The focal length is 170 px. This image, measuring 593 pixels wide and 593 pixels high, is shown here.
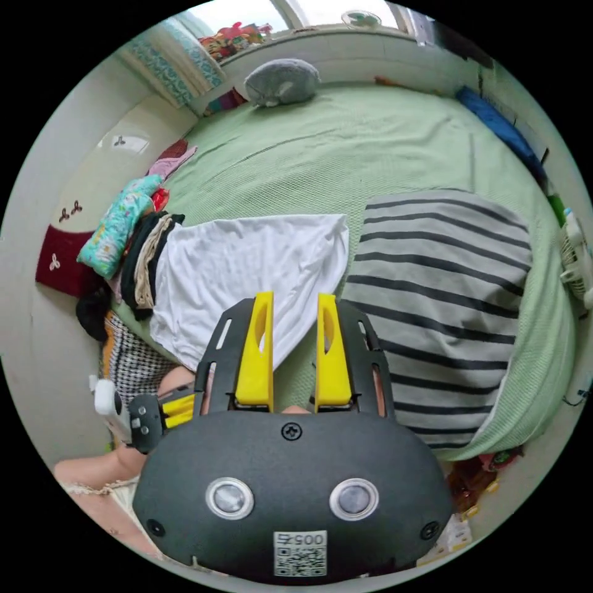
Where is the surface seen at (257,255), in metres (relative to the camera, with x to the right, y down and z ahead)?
(-0.084, -0.092, 0.349)

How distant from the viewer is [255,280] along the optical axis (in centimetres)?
33.8

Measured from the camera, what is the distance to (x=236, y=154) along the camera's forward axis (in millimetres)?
501

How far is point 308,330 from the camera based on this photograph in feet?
0.94

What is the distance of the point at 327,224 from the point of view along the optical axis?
12.29 inches

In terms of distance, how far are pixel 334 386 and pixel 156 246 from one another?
0.65 meters

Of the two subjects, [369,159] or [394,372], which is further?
[369,159]

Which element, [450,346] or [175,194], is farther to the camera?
[175,194]

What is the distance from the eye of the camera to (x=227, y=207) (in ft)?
1.38

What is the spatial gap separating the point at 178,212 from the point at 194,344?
0.52 metres

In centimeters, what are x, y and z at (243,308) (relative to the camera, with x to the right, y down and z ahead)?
(-3.2, 0.5, 9.8)

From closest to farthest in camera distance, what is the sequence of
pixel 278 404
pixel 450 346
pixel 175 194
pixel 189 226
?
pixel 450 346, pixel 278 404, pixel 189 226, pixel 175 194

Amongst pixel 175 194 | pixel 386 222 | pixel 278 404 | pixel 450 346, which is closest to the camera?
pixel 450 346

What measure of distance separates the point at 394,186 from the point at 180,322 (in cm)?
60.2

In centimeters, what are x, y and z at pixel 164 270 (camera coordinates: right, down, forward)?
(-39.6, -8.6, 41.7)

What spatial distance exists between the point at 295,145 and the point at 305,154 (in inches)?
3.47

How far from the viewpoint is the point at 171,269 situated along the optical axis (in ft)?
1.30

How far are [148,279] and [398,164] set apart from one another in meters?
0.77

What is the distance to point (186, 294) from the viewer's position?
0.39 m

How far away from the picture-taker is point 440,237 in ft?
0.54

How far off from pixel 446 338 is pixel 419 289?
63mm

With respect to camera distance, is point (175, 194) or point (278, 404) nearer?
point (278, 404)

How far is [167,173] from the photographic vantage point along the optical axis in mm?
693
